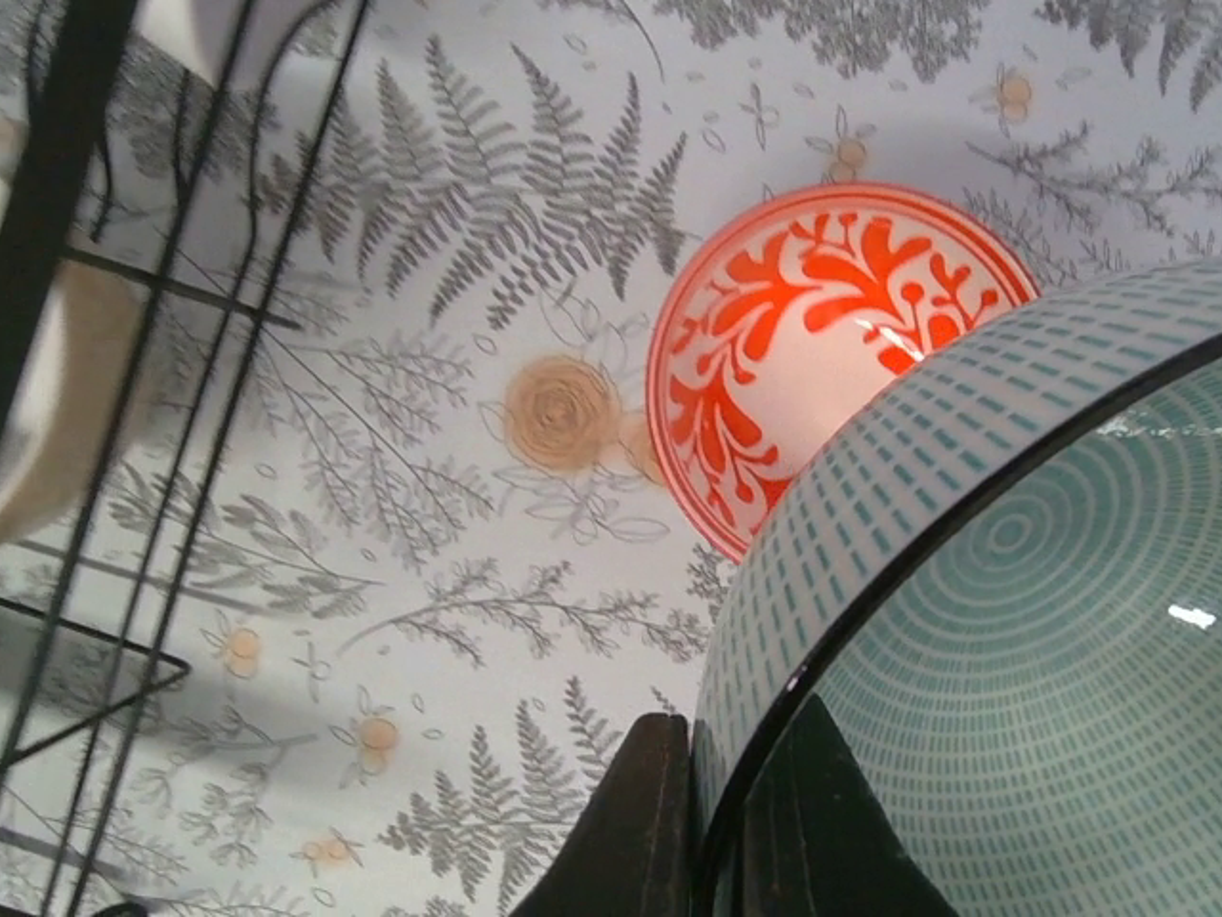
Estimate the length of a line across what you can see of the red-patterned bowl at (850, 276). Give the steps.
Actual span ≈ 10.6 cm
Edge pixels: (658, 458), (944, 204)
Span in the image = sqrt((944 - 658)^2 + (458 - 204)^2) = 383 px
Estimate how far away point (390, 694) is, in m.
0.288
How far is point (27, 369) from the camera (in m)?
0.142
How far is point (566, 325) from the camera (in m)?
0.286
